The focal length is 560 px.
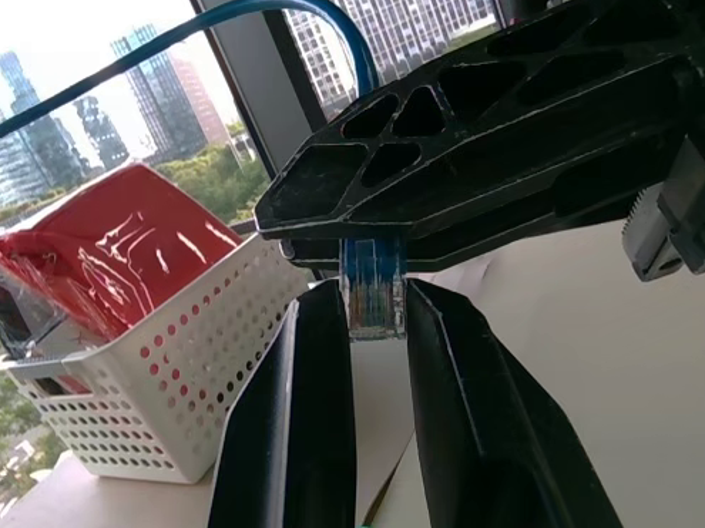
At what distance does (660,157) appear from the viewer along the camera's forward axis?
94 millimetres

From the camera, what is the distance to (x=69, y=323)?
46.8cm

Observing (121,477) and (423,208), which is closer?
(423,208)

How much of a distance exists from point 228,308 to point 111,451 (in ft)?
0.46

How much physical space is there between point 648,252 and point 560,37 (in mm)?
47

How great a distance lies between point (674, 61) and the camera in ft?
0.26

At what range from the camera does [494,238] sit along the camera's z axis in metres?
0.11

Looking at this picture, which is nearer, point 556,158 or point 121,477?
point 556,158

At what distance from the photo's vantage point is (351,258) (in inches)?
3.72

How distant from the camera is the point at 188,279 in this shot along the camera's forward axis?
488mm

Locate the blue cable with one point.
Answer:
(371, 283)

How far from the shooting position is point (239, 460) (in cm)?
6.1

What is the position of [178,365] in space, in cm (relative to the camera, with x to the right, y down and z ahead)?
(-12.4, 7.3, 39.4)

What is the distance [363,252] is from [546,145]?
3.2 centimetres

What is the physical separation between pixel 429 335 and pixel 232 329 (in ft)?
1.24

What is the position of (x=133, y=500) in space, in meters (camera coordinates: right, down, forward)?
(-0.162, 0.176, 0.403)

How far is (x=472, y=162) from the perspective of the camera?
8.6 cm

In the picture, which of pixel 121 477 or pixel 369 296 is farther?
pixel 121 477
